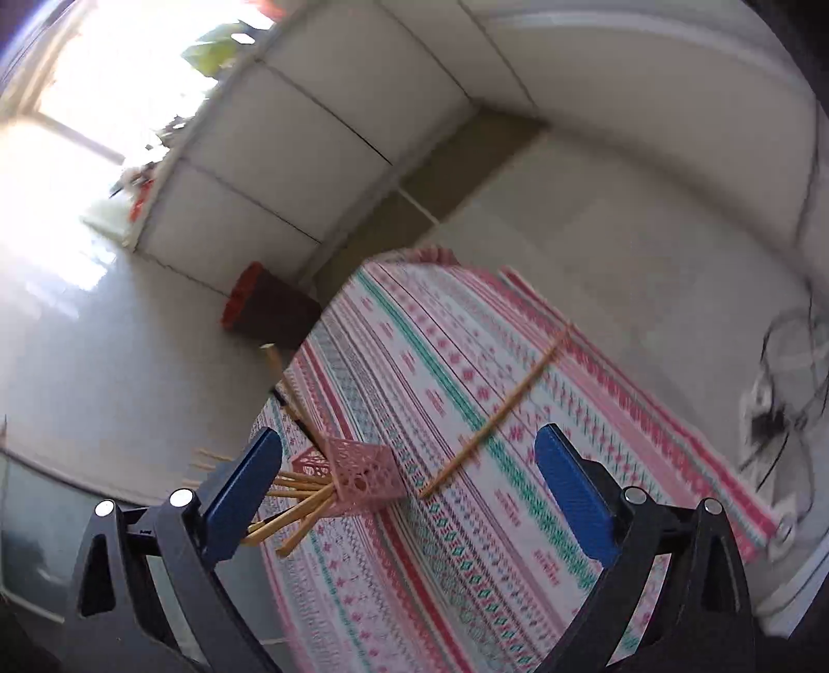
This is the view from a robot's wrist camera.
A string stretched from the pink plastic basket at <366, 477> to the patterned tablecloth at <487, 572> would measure 158 mm.
